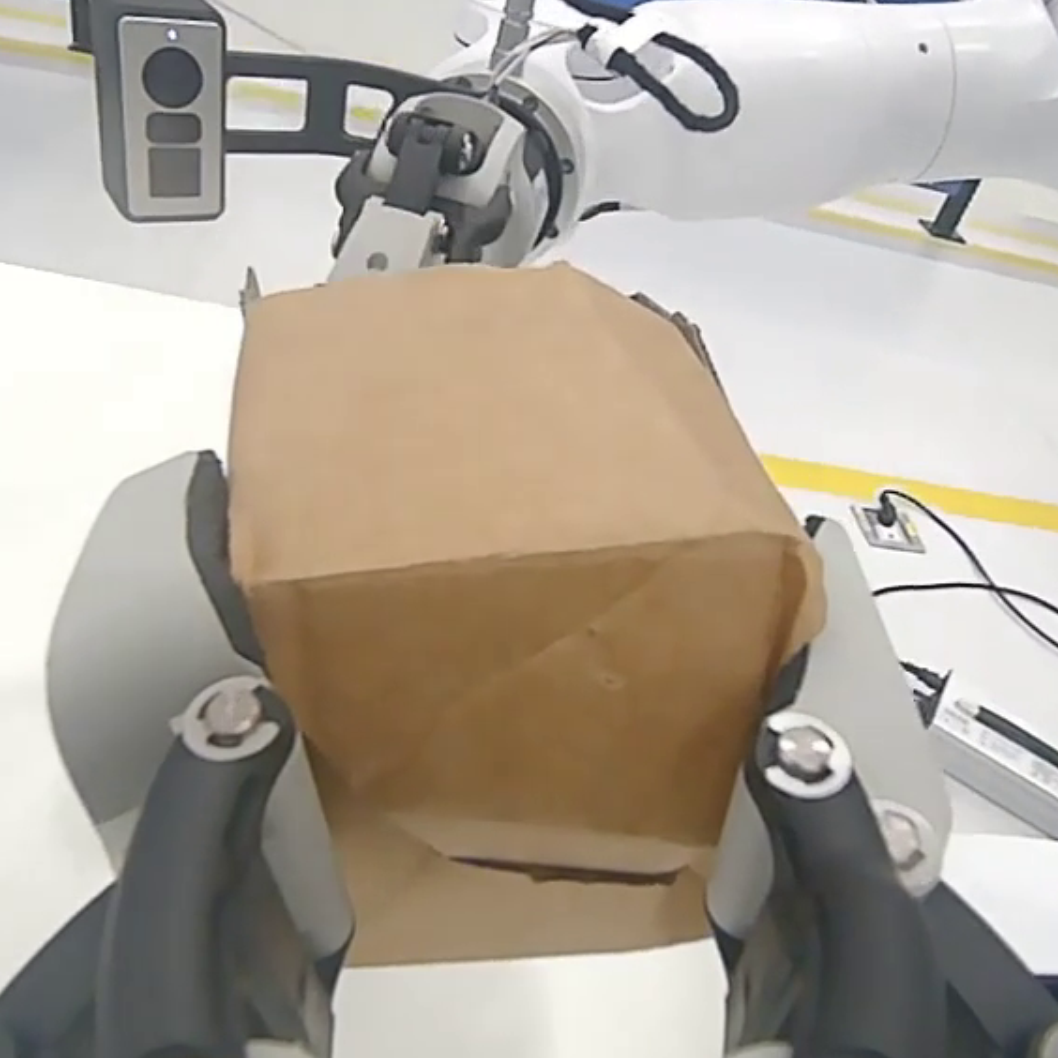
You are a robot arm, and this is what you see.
Q: Pushing it away from the image centre, which direction does the power adapter go: right or left?
A: right
Q: Which side should I shove the power adapter from, right or left, so it slides out of the frame across the closer side edge?
A: left
